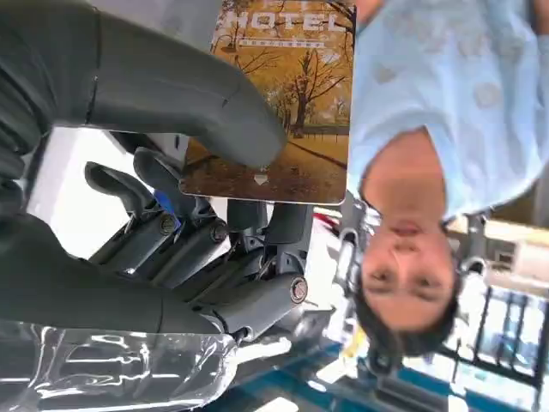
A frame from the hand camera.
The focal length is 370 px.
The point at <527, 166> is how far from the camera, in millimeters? 642 mm
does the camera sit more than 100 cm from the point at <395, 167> nope
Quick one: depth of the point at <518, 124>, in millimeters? 617 mm
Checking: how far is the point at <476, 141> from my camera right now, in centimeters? 62.9 cm
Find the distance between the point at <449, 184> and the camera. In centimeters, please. 65.3 cm
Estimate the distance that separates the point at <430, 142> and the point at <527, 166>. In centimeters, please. 17.6 cm
